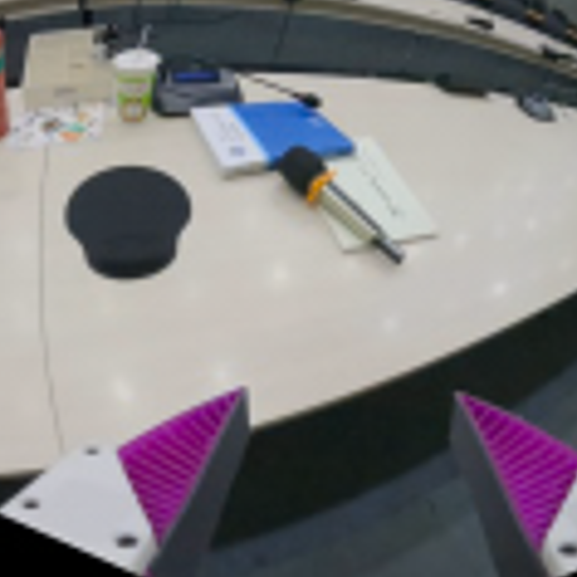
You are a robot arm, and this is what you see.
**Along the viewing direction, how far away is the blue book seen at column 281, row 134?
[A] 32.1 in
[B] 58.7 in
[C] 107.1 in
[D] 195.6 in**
A

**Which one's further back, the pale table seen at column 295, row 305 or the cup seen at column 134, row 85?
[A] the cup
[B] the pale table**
A

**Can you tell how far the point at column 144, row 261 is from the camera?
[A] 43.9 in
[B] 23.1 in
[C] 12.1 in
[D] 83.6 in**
B

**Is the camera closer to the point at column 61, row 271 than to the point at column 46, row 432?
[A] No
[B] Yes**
A

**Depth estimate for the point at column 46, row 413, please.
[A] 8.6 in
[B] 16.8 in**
B

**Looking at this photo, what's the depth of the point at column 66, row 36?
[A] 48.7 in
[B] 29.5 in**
B

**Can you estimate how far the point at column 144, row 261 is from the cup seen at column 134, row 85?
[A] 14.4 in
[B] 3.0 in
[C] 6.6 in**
A

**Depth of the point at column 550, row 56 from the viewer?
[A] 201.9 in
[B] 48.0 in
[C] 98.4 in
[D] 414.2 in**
C

